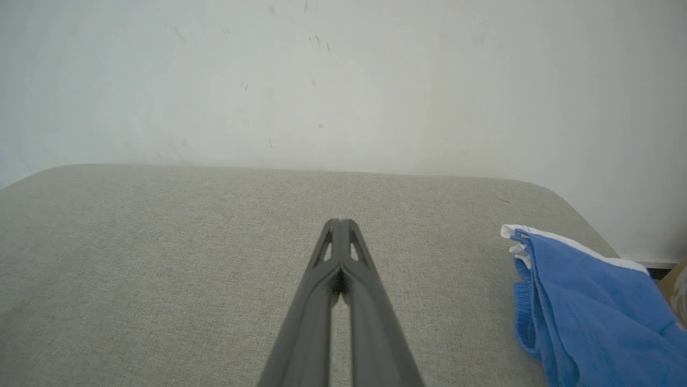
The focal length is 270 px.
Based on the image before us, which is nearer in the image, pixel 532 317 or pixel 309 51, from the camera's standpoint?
pixel 532 317

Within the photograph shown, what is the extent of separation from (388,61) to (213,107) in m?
0.39

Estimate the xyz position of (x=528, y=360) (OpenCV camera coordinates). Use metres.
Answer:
(0.148, 0.118, 0.206)

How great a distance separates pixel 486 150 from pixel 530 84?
0.14 m

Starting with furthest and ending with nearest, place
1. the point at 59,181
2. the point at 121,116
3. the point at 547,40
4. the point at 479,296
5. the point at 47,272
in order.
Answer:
1. the point at 121,116
2. the point at 59,181
3. the point at 547,40
4. the point at 47,272
5. the point at 479,296

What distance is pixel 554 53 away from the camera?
0.43 m

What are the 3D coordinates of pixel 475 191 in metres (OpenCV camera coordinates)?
(0.210, -0.034, 0.422)

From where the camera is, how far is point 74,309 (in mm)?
248

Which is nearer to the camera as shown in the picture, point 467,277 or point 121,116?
point 467,277

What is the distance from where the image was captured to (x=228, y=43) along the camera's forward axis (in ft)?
1.67

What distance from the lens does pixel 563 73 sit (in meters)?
0.45

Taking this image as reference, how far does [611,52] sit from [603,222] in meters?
0.38

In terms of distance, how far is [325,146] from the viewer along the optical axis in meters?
0.60

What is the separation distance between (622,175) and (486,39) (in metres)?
0.41

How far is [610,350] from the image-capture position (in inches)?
6.47

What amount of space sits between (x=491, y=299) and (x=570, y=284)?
0.219ft

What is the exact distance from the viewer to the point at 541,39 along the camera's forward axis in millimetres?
424

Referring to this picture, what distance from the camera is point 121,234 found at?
331mm

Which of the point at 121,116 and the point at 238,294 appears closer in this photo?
the point at 238,294

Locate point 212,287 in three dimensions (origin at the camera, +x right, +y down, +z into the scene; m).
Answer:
(-0.131, 0.074, 0.263)

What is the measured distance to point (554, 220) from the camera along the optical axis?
1.188 ft

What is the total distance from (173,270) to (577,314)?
364mm

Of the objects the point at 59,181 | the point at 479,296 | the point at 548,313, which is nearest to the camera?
the point at 548,313
